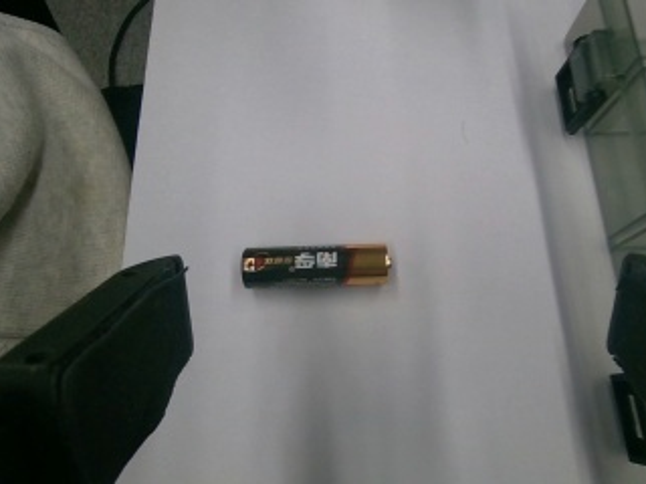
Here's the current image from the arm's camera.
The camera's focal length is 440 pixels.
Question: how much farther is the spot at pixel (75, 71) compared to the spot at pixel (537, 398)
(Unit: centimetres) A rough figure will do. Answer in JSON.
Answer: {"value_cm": 11}

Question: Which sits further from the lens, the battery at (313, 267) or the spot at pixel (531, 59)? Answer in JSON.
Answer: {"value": "spot at pixel (531, 59)"}

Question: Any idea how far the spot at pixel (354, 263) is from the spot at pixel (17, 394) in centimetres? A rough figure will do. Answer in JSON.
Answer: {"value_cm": 10}

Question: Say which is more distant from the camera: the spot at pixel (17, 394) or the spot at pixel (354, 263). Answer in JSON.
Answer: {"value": "spot at pixel (354, 263)"}

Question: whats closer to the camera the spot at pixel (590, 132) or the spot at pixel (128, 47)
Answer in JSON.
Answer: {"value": "spot at pixel (590, 132)"}

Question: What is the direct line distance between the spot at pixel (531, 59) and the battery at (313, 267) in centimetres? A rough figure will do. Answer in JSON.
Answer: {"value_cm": 13}

